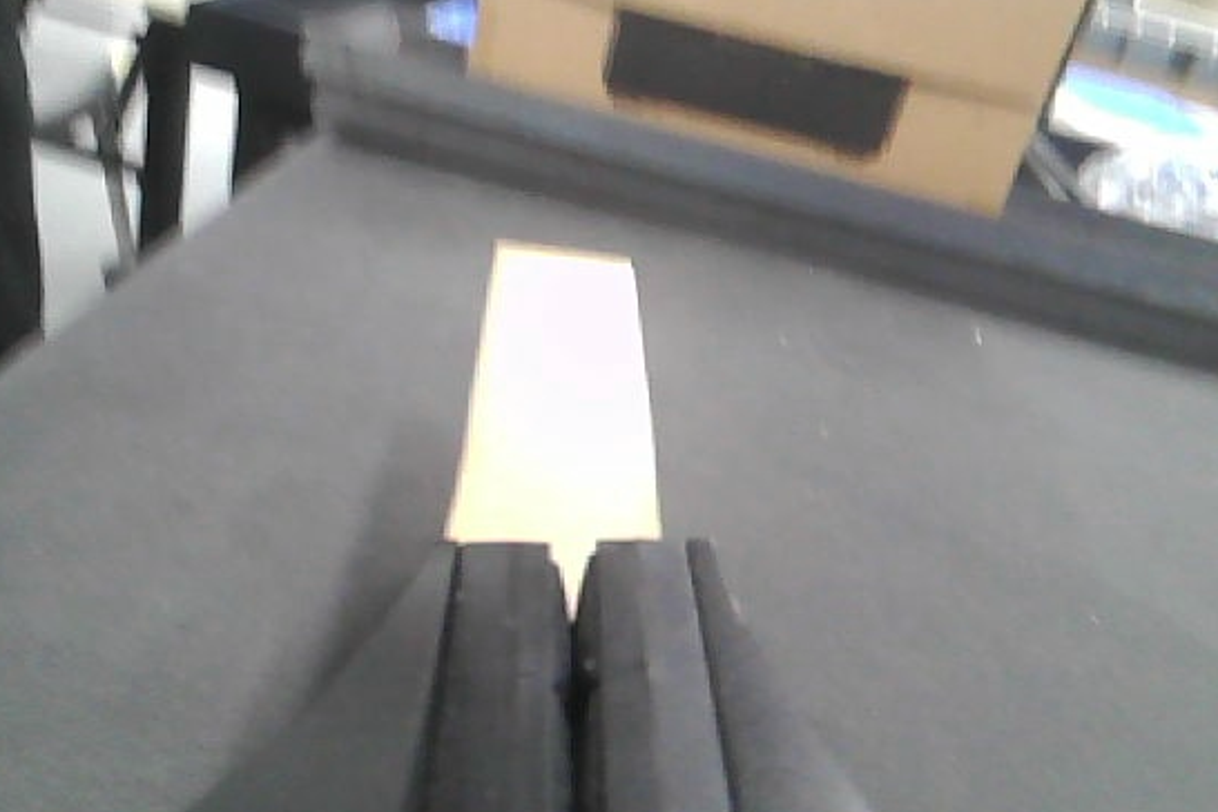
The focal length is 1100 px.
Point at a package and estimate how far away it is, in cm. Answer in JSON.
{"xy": [554, 382], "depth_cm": 33.5}
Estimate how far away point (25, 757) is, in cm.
34.8
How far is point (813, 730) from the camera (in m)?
0.437
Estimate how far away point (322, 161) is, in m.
0.878
